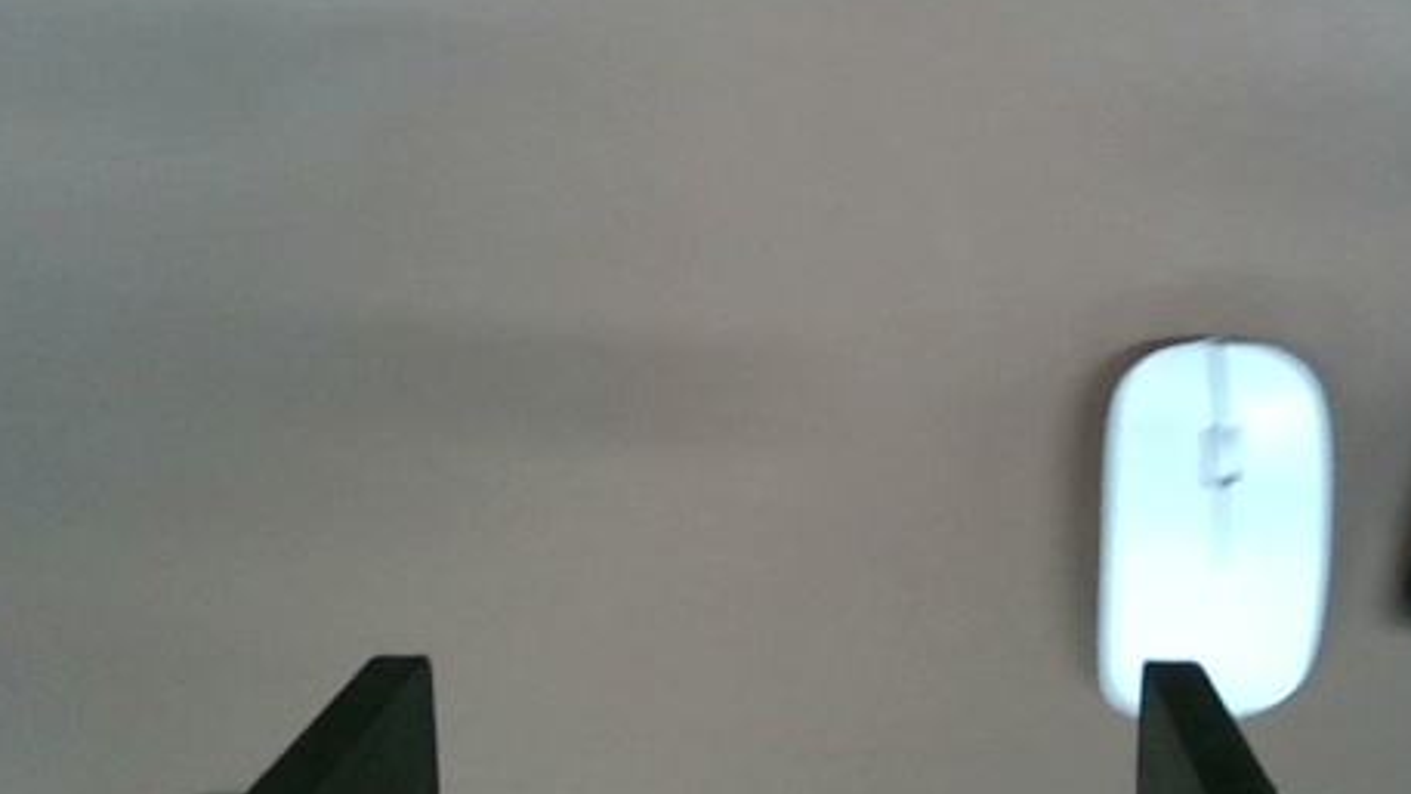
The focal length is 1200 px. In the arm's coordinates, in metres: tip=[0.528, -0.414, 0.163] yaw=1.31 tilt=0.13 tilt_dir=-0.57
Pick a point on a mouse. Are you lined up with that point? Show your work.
Mouse: pixel (1218, 427)
Where the gripper would land: (849, 368)
Gap right in the image ≈ 0.095 m
Gap up in the image ≈ -0.009 m
Image right, in the arm's axes = (cos(yaw), sin(yaw)) = (cos(1.31), sin(1.31)) = (0.258, 0.966)
Image up, in the arm's axes = (-sin(yaw), cos(yaw)) = (-0.966, 0.258)
Move = gap right × image right + gap up × image up = 0.095 × (0.258, 0.966) + (-0.009) × (-0.966, 0.258) = (0.033, 0.089) m
Goal = tip + move = (0.528, -0.414) + (0.033, 0.089) = (0.561, -0.325) m
Length of the move = √(0.033² + 0.089²) = 0.095 m
Lined up (within 0.02 m)? 0.095 ≥ 0.02, so no
